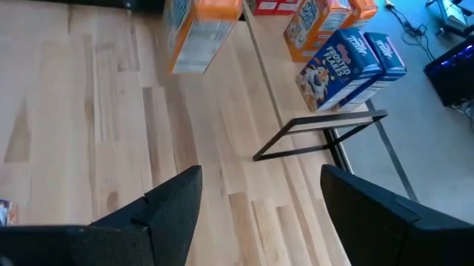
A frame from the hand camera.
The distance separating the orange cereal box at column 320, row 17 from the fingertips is 0.346 m.
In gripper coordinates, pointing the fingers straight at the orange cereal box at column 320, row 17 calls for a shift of 0.110 m to the right and 0.094 m up.
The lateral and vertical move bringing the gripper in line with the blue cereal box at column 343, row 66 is 0.132 m to the right and 0.026 m up.
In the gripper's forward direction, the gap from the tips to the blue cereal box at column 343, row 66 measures 0.254 m.
